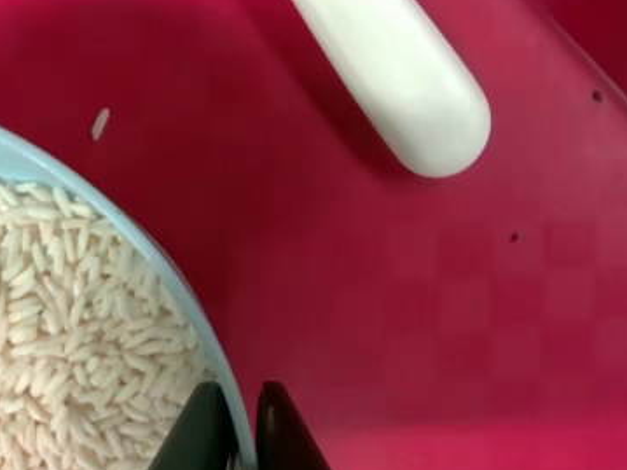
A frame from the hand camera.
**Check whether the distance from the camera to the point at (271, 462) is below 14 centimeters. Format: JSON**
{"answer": true}

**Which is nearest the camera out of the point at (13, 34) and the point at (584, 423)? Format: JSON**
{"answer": "point at (13, 34)"}

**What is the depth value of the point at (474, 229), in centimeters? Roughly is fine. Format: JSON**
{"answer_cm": 12}

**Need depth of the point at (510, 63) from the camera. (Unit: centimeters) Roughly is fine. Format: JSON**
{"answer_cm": 12}

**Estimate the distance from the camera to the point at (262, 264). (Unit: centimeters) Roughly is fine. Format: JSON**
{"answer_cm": 12}

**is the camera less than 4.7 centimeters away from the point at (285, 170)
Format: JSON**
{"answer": false}

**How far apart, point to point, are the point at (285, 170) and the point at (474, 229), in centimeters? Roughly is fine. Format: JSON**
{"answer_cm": 4}

